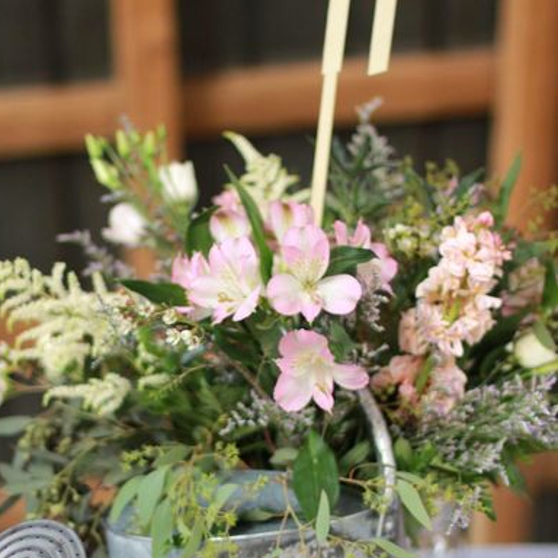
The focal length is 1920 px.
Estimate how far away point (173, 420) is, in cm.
122.6
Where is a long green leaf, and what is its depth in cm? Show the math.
Position in the image: (255, 227)
Edge pixels: (231, 173), (271, 275)
Size in the image = √((271 - 231)² + (275 - 173)²) = 110 px
True size ≈ 6.5 cm
Distance from the camera = focal length · true size / size in the image = 1920 · 6.5 / 110 = 113.5 cm
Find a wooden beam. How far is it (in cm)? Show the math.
Position in the image: (304, 86)
Edge pixels: (185, 106), (493, 80)
Size in the image = √((493 - 185)² + (106 - 80)²) = 309 px
True size ≈ 45.8 cm
Distance from the camera = focal length · true size / size in the image = 1920 · 45.8 / 309 = 284.6 cm
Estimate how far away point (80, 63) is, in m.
2.886
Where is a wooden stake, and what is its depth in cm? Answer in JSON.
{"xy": [337, 39], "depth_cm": 121.3}
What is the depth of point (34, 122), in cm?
286.0
